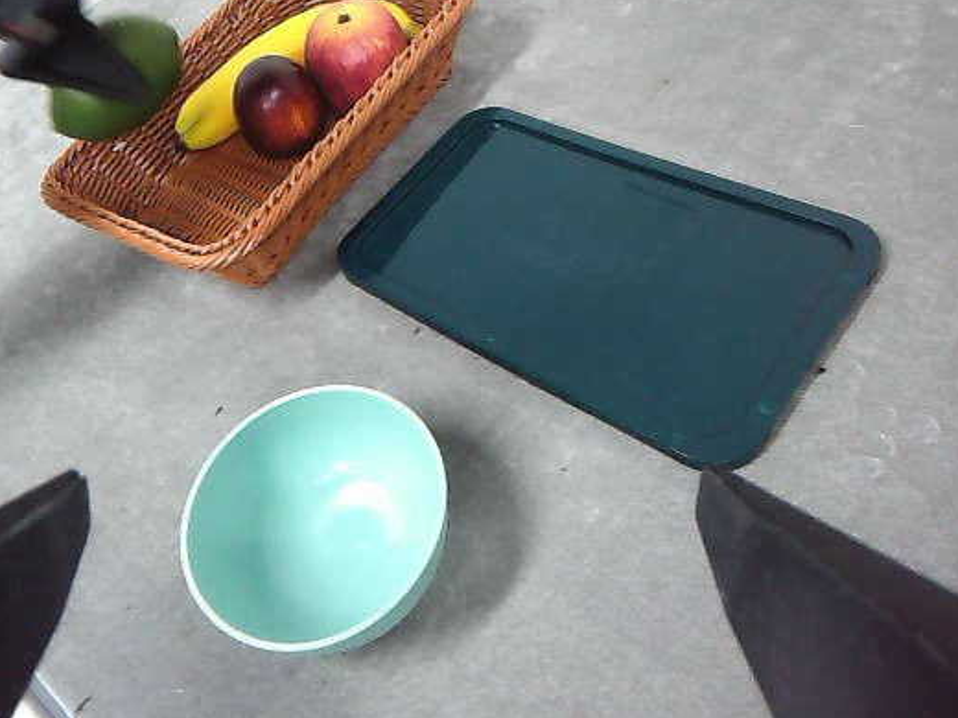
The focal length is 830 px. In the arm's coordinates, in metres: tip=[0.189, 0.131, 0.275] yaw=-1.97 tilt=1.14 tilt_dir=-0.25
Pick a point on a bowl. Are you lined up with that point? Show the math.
Bowl: pixel (314, 520)
Where the gripper would land, going straight down: below the image
Gap right in the image ≈ -0.114 m
Gap up in the image ≈ 0.133 m
Image right, in the arm's axes = (cos(yaw), sin(yaw)) = (cos(-1.97), sin(-1.97)) = (-0.389, -0.921)
Image up, in the arm's axes = (-sin(yaw), cos(yaw)) = (0.921, -0.389)
Move = gap right × image right + gap up × image up = -0.114 × (-0.389, -0.921) + 0.133 × (0.921, -0.389) = (0.167, 0.053) m
Target = tip + move = (0.189, 0.131) + (0.167, 0.053) = (0.356, 0.184) m
Distance to move = √(0.167² + 0.053²) = 0.175 m
Lined up (within 0.02 m)? 0.175 ≥ 0.02, so no
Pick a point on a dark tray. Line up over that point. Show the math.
Dark tray: pixel (669, 297)
Where the gripper would land, going straight down: below the image
Gap right in the image ≈ 0.076 m
Gap up in the image ≈ 0.232 m
Image right, in the arm's axes = (cos(yaw), sin(yaw)) = (cos(-1.97), sin(-1.97)) = (-0.389, -0.921)
Image up, in the arm's axes = (-sin(yaw), cos(yaw)) = (0.921, -0.389)
Move = gap right × image right + gap up × image up = 0.076 × (-0.389, -0.921) + 0.232 × (0.921, -0.389) = (0.184, -0.160) m
Target = tip + move = (0.189, 0.131) + (0.184, -0.160) = (0.373, -0.029) m
Distance to move = √(0.184² + (-0.160)²) = 0.244 m
Lined up before the move (within 0.02 m)? 0.244 ≥ 0.02, so no
